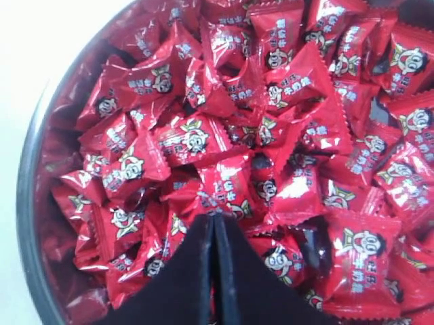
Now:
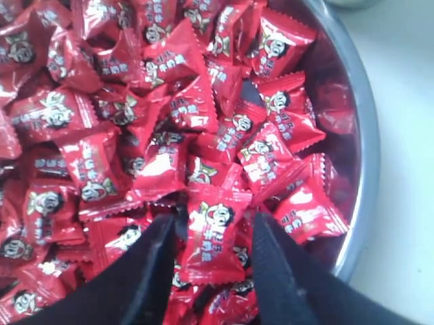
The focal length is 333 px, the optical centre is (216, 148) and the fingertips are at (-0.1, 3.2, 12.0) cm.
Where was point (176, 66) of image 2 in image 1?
[302, 89]
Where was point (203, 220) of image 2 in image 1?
[350, 247]
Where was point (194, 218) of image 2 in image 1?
[339, 245]
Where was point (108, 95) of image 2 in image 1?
[237, 119]
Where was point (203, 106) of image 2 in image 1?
[334, 127]
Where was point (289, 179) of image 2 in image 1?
out of view
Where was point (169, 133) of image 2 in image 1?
[302, 155]
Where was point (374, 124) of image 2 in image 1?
out of view
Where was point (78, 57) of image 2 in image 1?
[217, 84]
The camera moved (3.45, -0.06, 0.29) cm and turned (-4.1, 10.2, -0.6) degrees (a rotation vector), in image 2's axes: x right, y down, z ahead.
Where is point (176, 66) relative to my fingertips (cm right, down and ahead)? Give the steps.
Match in image 1: (302, 89)
Lens distortion: small
Without the rotation = (302, 89) rotated by (4.1, -10.2, 0.6) degrees = (242, 67)
Parallax in x = 242 - 176 = 66 px
Pixels from centre = 242 - 216 = 26 px
Depth = (focal length * move right - pixels from centre * move ahead) / parallax = (333 * 3.45 - 26 * 0.29) / 66 = (1148.85 - 7.54) / 66 = 1141.31 / 66 = 17.3 cm
Right of the camera = (x - centre x) * depth / focal length = (176 - 216) * 17.3 / 333 = -2.1 cm
Down from the camera = (y - centre y) * depth / focal length = (66 - 148) * 17.3 / 333 = -4.3 cm
From the fingertips = (right, down, depth) - fingertips = (-2.1, -4.3, 17.3) - (-0.1, 3.2, 12.0) = (-2.0, -7.5, 5.3) cm
Between the fingers? no
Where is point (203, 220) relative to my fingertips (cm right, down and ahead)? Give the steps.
Match in image 1: (350, 247)
Lens distortion: small
Without the rotation = (350, 247) rotated by (4.1, -10.2, 0.6) degrees = (283, 218)
Parallax in x = 283 - 203 = 80 px
Pixels from centre = 283 - 216 = 67 px
Depth = (focal length * move right - pixels from centre * move ahead) / parallax = (333 * 3.45 - 67 * 0.29) / 80 = (1148.85 - 19.43) / 80 = 1129.42 / 80 = 14.1 cm
Right of the camera = (x - centre x) * depth / focal length = (203 - 216) * 14.1 / 333 = -0.6 cm
Down from the camera = (y - centre y) * depth / focal length = (220 - 148) * 14.1 / 333 = 3.0 cm
From the fingertips = (right, down, depth) - fingertips = (-0.6, 3.0, 14.1) - (-0.1, 3.2, 12.0) = (-0.5, -0.2, 2.1) cm
Between the fingers? no
